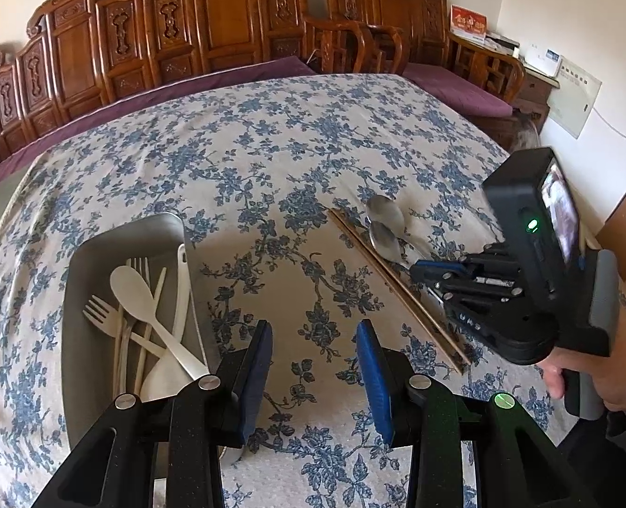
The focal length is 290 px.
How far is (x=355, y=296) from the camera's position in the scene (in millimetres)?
247

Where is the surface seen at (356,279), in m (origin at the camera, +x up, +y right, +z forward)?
(-0.023, 0.040, 0.259)

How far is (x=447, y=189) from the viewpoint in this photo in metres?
0.345

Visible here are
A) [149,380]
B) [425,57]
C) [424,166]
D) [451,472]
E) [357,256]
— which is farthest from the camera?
[425,57]

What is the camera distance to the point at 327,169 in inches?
14.08

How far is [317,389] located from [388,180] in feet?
0.865

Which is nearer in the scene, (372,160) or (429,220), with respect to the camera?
(429,220)

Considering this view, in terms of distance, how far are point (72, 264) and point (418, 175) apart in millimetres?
413

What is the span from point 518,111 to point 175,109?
63.49 inches

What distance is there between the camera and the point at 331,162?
1.210 ft

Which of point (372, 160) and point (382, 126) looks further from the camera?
point (382, 126)

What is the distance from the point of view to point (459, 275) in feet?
0.688

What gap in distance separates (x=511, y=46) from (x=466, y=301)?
77.11 inches

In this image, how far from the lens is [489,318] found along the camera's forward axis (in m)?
0.146

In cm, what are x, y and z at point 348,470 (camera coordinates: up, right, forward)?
(-15.1, 2.5, 15.8)

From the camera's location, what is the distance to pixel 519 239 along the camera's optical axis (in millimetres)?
116

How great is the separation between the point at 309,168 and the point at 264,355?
29.8 cm

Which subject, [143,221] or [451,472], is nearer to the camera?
[451,472]

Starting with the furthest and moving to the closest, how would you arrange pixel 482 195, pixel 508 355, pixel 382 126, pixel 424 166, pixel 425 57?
pixel 425 57, pixel 382 126, pixel 424 166, pixel 482 195, pixel 508 355

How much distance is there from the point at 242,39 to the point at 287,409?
130.8cm

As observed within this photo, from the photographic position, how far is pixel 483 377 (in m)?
0.198

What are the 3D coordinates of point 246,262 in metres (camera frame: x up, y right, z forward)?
(-0.008, -0.062, 0.266)

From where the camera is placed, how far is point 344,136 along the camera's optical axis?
41.5 centimetres
